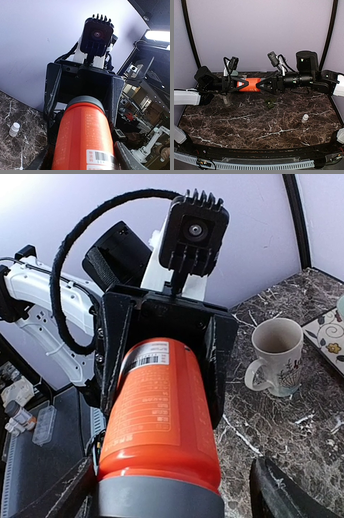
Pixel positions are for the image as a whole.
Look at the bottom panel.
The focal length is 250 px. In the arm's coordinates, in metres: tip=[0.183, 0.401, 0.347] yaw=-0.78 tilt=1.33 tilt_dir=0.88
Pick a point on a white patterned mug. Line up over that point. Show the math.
White patterned mug: pixel (278, 357)
Spot straight below the gripper: (174, 470)
Offset right in the picture ≈ 0.100 m
Offset up in the picture ≈ 0.233 m
Picture right, in the arm's axes = (cos(yaw), sin(yaw)) = (cos(-0.78), sin(-0.78)) = (0.711, -0.703)
Picture up, in the arm's axes = (-sin(yaw), cos(yaw)) = (0.703, 0.711)
Move = offset right × picture right + offset up × picture up = 0.100 × (0.711, -0.703) + 0.233 × (0.703, 0.711) = (0.235, 0.095) m
New position = tip + move = (0.183, 0.401) + (0.235, 0.095) = (0.418, 0.496) m
Distance to move = √(0.235² + 0.095²) = 0.253 m
Already lined up (within 0.02 m)? 0.253 ≥ 0.02, so no
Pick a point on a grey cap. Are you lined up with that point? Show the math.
Grey cap: pixel (158, 507)
Spot straight below the gripper: (174, 470)
Offset right in the picture ≈ 0.004 m
Offset up in the picture ≈ -0.021 m
Picture right, in the arm's axes = (cos(yaw), sin(yaw)) = (cos(-0.78), sin(-0.78)) = (0.711, -0.703)
Picture up, in the arm's axes = (-sin(yaw), cos(yaw)) = (0.703, 0.711)
Move = offset right × picture right + offset up × picture up = 0.004 × (0.711, -0.703) + (-0.021) × (0.703, 0.711) = (-0.012, -0.018) m
New position = tip + move = (0.183, 0.401) + (-0.012, -0.018) = (0.171, 0.383) m
Distance to move = √((-0.012)² + (-0.018)²) = 0.022 m
Lined up (within 0.02 m)? 0.022 ≥ 0.02, so no
